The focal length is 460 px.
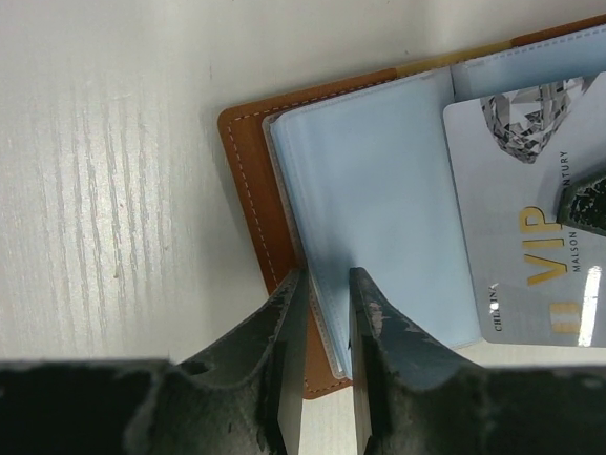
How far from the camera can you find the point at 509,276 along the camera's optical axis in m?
0.144

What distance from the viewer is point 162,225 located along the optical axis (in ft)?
0.470

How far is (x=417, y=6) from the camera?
0.144m

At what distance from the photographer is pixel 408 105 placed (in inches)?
5.36

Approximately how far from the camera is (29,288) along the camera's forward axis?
140 mm

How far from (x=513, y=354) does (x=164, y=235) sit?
0.135 meters

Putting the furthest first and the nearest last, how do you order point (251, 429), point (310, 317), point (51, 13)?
point (310, 317) → point (51, 13) → point (251, 429)

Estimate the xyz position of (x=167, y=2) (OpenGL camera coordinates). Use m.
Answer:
(-0.039, 0.064, -0.131)

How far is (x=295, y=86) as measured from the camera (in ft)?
0.467

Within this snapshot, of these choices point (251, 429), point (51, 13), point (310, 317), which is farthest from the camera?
point (310, 317)

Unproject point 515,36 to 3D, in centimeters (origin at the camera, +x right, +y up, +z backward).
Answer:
(7.4, 6.7, -15.2)

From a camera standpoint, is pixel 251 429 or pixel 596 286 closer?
pixel 251 429

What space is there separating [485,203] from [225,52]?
93mm

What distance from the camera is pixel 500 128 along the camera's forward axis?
130 millimetres

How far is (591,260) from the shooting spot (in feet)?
0.429

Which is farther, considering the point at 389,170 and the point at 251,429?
the point at 389,170

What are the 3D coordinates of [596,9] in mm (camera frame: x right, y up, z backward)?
(107, 79, -156)

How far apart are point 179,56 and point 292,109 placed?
0.036 metres

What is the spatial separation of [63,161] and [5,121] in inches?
0.69

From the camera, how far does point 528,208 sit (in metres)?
0.135

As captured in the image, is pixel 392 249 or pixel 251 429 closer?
pixel 251 429

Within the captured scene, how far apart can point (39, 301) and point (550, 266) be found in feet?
0.515

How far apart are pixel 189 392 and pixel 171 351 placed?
0.121m
